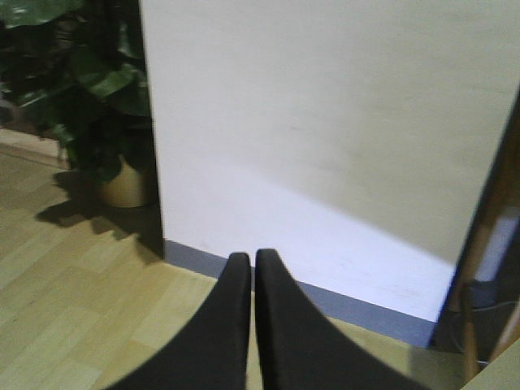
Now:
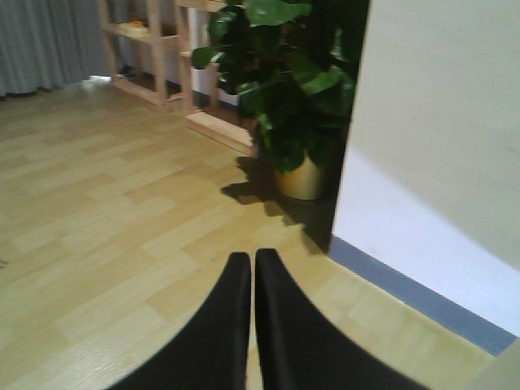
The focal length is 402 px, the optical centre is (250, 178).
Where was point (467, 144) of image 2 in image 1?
[259, 128]
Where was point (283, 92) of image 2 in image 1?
[77, 97]
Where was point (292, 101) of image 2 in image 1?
[90, 105]
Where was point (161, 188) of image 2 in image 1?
out of view
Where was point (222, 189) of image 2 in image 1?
[37, 216]
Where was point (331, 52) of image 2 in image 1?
[119, 49]
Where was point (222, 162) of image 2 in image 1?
[35, 184]
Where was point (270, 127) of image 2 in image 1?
[71, 138]
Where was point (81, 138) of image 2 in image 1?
out of view
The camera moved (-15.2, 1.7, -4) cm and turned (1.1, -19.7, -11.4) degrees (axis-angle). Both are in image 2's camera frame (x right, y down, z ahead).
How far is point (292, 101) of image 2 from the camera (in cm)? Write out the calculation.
Same point in image 1: (90, 105)
Lens distortion: small
With the camera's turn undone = (90, 105) rotated by (-1.1, 19.7, 11.4) degrees = (251, 103)
Shift in x = 251 - 292 = -41 px
Pixels from centre = 251 - 250 = 1 px
Depth = (focal length × move right - pixels from centre × move ahead) / shift = (402 × (-15.2) - 1 × (-4)) / (-41) = (-6110.4 - (-4)) / (-41) = -6106.4 / (-41) = 148.9 cm
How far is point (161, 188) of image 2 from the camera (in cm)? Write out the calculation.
Same point in image 1: out of view, so can't triangulate
Depth by eye ≈ 197.0 cm
